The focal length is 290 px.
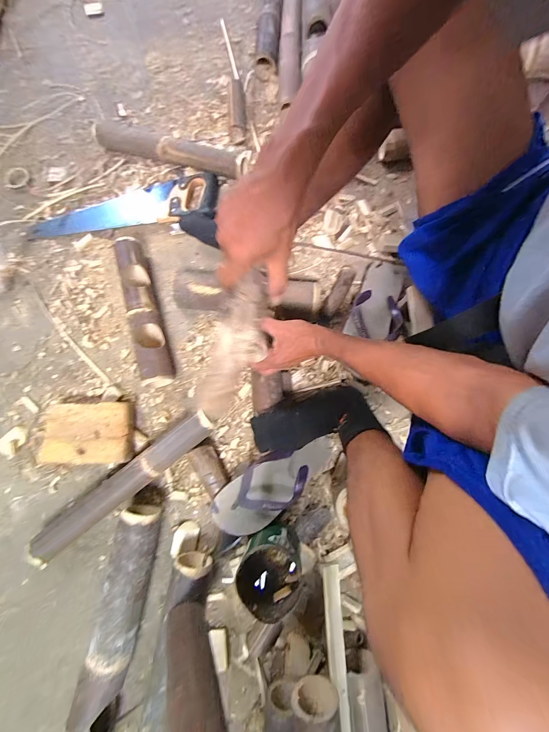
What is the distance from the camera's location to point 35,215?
678 millimetres

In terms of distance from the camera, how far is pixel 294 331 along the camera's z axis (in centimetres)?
45.9

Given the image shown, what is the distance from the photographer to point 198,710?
0.308 m

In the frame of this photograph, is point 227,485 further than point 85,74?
No

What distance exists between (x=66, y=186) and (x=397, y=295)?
2.698ft

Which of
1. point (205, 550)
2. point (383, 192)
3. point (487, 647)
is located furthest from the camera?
point (383, 192)

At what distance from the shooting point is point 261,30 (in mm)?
734

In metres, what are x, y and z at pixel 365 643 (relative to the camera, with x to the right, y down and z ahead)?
(0.160, 0.491, 0.508)

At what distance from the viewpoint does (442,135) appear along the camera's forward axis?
14.48 inches

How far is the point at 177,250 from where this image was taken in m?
0.673

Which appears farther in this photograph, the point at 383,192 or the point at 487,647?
the point at 383,192

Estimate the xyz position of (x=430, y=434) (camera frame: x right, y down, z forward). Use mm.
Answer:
(182, 81, 334)

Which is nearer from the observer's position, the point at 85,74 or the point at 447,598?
the point at 447,598

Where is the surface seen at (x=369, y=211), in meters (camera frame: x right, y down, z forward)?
(0.227, -0.367, 0.684)

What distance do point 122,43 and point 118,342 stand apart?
81.4 centimetres

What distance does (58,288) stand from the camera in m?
0.641

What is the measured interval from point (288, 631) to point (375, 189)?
0.955 metres

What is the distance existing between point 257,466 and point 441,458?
0.336 metres

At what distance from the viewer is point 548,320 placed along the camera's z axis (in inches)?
8.67

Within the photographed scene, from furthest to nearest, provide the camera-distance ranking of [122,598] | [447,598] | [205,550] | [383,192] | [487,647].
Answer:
[383,192] > [205,550] > [122,598] > [447,598] > [487,647]

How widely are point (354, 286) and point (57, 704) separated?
944 mm

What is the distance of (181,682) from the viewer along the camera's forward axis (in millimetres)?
349

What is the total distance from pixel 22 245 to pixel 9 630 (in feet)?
2.522
